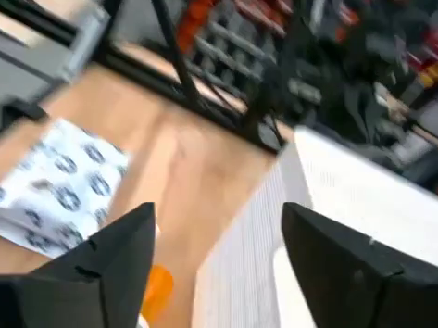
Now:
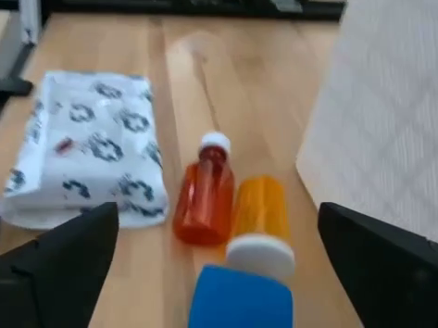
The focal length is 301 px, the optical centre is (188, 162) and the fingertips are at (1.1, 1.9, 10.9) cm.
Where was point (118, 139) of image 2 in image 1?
[81, 194]
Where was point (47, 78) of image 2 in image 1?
[58, 125]
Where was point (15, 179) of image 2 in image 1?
out of view
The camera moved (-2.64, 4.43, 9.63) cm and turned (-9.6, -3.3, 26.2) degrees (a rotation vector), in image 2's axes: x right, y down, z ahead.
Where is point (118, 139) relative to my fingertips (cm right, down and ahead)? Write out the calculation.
In image 1: (81, 194)
Lens distortion: small
Corrected for the turn = (81, 194) rotated by (9.6, 3.3, -26.2) degrees = (114, 184)
Parallax in y = 184 - 139 = 45 px
Pixels from centre = 184 - 162 = 22 px
Depth = (focal length * move down - pixels from centre * move ahead) / parallax = (301 * 4.43 - 22 * 9.63) / 45 = (1333.43 - 211.86) / 45 = 1121.57 / 45 = 24.9 cm
Right of the camera = (x - centre x) * depth / focal length = (118 - 188) * 24.9 / 301 = -5.8 cm
Down from the camera = (y - centre y) * depth / focal length = (139 - 162) * 24.9 / 301 = -1.9 cm
Offset = (right, down, depth) - fingertips = (-5.8, -1.9, 24.9) - (1.1, 1.9, 10.9) = (-6.9, -3.8, 14.0) cm
If I closed now, would that point be between the fingertips? no
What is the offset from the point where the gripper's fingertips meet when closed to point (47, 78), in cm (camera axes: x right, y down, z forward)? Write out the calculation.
In image 1: (58, 125)
Lens distortion: small
Corrected for the turn = (58, 125) rotated by (9.6, 3.3, -26.2) degrees = (61, 134)
Parallax in y = 134 - 78 = 56 px
Pixels from centre = 134 - 162 = -28 px
Depth = (focal length * move down - pixels from centre * move ahead) / parallax = (301 * 4.43 - (-28) * 9.63) / 56 = (1333.43 - (-269.64)) / 56 = 1603.07 / 56 = 28.6 cm
Right of the camera = (x - centre x) * depth / focal length = (47 - 188) * 28.6 / 301 = -13.4 cm
Down from the camera = (y - centre y) * depth / focal length = (78 - 162) * 28.6 / 301 = -8.0 cm
Offset = (right, down, depth) - fingertips = (-13.4, -8.0, 28.6) - (1.1, 1.9, 10.9) = (-14.5, -9.9, 17.7) cm
If I closed now, would that point be between the fingertips? no
